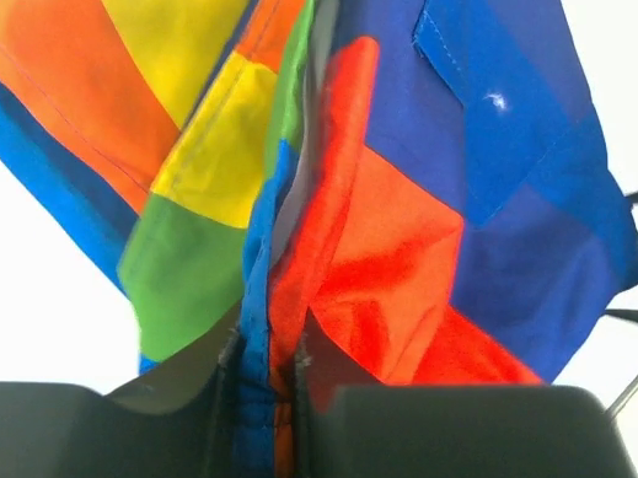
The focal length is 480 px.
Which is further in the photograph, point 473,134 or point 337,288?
point 473,134

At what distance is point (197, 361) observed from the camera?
89 millimetres

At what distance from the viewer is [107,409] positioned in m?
0.04

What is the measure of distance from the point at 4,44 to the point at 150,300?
0.11m

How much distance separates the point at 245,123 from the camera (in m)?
0.18

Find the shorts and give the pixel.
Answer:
(262, 425)

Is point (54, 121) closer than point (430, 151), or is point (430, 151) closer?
point (54, 121)

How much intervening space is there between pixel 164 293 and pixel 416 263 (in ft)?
0.37

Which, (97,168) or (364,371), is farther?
(97,168)

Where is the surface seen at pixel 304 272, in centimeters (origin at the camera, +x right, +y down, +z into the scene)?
(-0.4, 0.8, 12.4)

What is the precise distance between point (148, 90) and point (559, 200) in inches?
8.84

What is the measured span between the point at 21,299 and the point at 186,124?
0.326 ft

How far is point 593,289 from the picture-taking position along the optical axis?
28.6 cm

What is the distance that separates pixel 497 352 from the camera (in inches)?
10.45

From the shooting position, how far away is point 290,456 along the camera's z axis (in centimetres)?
10.0

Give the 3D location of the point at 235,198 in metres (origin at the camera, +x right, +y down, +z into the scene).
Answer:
(-0.032, -0.016, 0.186)

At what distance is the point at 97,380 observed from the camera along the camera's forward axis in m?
0.21

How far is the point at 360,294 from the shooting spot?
20.3 centimetres
